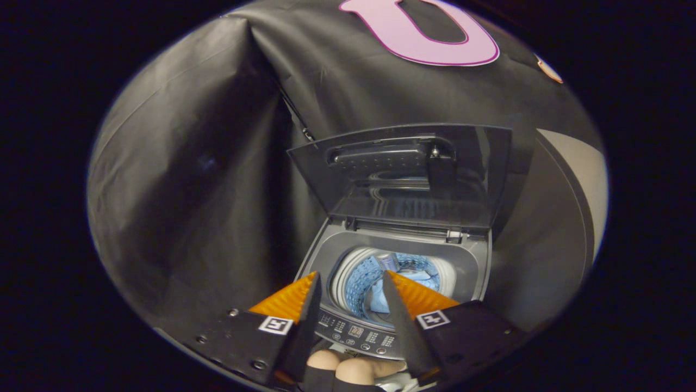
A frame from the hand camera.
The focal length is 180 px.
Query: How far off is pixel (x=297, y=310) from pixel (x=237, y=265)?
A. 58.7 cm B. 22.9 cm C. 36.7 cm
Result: C
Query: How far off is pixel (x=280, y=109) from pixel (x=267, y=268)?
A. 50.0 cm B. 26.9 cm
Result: A
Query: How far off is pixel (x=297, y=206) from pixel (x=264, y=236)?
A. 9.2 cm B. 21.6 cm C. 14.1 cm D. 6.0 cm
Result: C
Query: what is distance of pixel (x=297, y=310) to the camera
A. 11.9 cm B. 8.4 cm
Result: B
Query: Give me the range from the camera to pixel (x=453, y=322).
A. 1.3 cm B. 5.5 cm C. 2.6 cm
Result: B
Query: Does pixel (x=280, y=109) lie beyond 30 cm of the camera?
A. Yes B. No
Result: A
